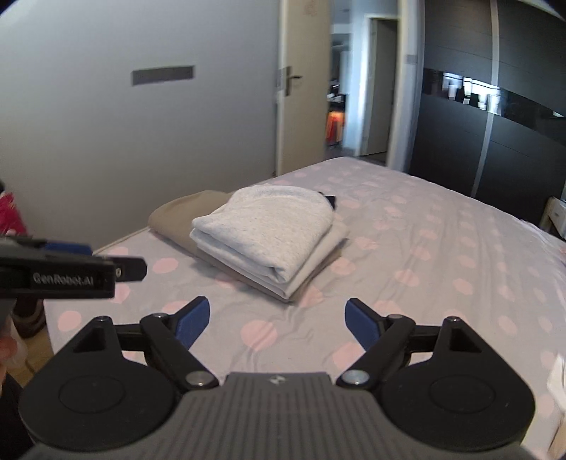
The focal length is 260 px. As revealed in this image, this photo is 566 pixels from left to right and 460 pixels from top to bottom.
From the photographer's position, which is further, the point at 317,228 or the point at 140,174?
the point at 140,174

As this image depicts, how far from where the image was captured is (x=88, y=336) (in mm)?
68

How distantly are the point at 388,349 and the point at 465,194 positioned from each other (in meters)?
2.462

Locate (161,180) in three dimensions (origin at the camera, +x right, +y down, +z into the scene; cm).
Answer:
(-77.5, -38.2, 157.1)

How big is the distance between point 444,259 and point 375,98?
3275 millimetres

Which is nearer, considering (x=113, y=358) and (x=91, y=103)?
(x=113, y=358)

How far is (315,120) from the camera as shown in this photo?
2363 mm

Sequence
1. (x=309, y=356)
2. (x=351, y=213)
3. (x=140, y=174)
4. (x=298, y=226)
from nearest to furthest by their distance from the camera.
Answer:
1. (x=309, y=356)
2. (x=298, y=226)
3. (x=351, y=213)
4. (x=140, y=174)

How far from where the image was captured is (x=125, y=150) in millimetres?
1307

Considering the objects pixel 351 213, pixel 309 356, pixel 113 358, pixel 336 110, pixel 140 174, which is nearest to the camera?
pixel 113 358

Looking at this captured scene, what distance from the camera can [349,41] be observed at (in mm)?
2884

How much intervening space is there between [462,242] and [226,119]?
5.354 feet

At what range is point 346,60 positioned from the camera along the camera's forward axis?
3.178 m

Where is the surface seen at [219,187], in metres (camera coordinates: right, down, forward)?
(-0.463, -0.393, 1.922)

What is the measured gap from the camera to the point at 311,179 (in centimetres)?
120.7

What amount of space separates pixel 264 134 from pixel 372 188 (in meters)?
1.188

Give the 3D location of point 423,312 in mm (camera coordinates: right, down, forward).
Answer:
(324, 166, 526)

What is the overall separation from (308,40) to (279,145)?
3.313 feet

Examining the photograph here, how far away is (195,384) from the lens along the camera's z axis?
53 millimetres

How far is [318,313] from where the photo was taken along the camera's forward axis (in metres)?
0.529

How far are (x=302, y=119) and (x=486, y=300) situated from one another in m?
2.094

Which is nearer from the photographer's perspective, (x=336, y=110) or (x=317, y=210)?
(x=317, y=210)

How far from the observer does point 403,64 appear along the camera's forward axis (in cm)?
172.4
